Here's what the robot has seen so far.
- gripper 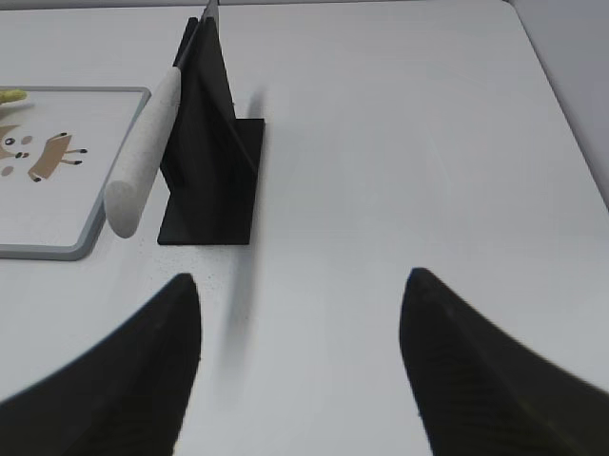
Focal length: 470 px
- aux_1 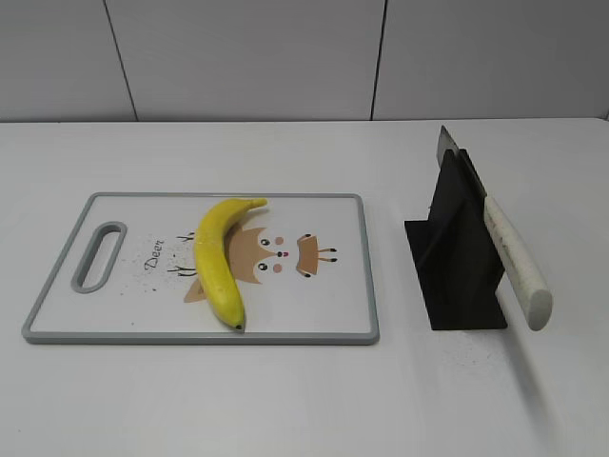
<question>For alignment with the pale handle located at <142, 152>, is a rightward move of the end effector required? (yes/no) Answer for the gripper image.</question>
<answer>No</answer>
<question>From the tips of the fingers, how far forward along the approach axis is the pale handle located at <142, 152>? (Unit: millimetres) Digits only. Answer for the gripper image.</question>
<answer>152</answer>
